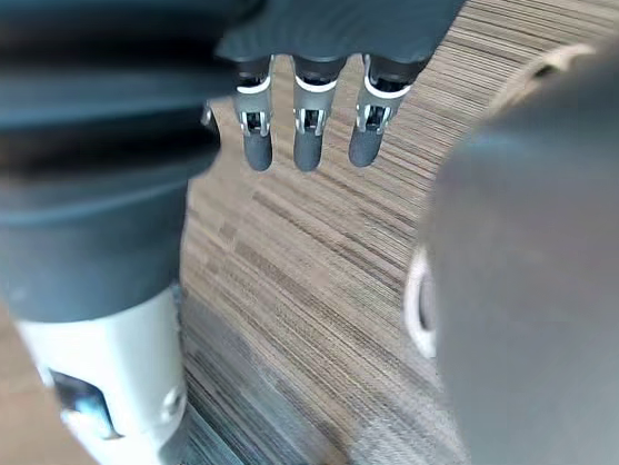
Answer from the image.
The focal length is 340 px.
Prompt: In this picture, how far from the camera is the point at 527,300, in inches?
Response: I'd estimate 5.1 in.

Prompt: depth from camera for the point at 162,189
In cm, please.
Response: Roughly 6.6 cm.

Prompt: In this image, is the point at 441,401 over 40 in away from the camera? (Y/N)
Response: N

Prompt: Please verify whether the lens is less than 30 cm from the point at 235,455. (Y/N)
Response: N

